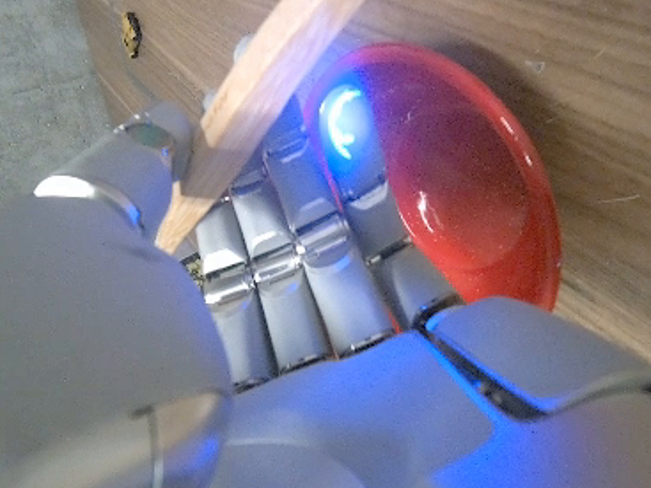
checking depth order, the spoon seen at (274, 66) or pixel (428, 55) nearer the camera? -> the spoon seen at (274, 66)
If you measured straight from the spoon seen at (274, 66) to pixel (203, 149) with a ruler, what would you get? -> 0.030 m
Please report the distance between the lens and the bowl seen at (490, 174). -> 0.216 m
